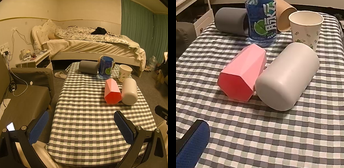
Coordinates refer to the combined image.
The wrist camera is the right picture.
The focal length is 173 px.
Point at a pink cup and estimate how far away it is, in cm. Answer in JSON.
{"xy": [243, 76], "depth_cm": 25.3}
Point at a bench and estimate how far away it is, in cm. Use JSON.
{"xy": [270, 152], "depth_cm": 22.2}
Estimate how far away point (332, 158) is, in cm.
21.1
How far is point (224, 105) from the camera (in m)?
0.282
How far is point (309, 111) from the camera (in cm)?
27.1
